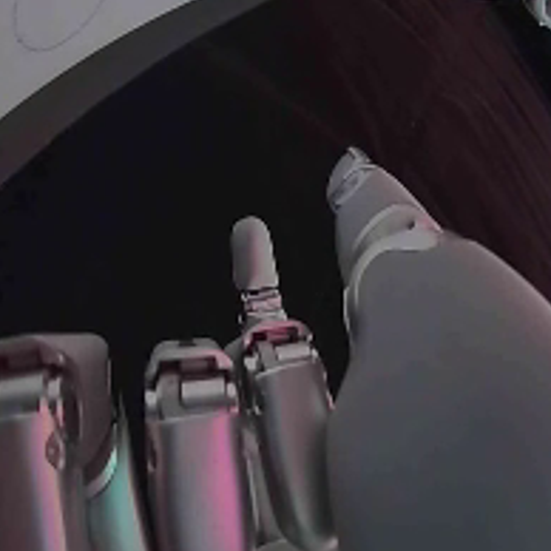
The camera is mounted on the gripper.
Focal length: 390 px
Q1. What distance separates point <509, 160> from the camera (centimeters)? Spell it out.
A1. one hundred thirty-three centimetres

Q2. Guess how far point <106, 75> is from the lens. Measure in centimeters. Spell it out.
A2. twenty-eight centimetres

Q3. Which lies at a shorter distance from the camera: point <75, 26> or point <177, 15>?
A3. point <75, 26>

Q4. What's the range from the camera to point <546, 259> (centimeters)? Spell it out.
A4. one hundred twenty-nine centimetres

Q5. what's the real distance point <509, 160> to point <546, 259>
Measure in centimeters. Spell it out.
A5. thirty-seven centimetres

